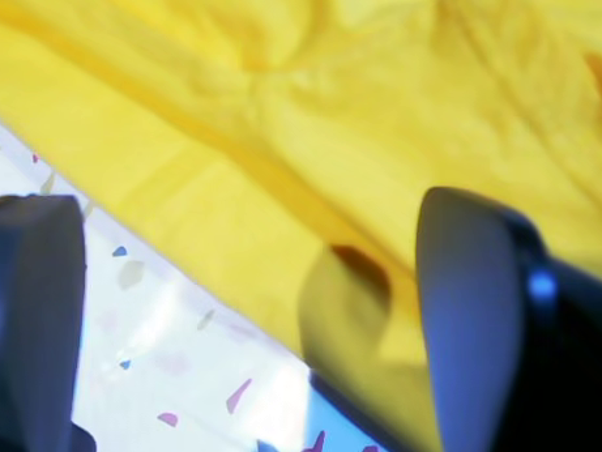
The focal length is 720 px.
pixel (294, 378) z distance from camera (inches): 10.2
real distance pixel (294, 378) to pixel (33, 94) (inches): 6.5
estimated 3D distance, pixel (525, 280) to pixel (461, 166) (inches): 7.4
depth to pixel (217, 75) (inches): 11.5
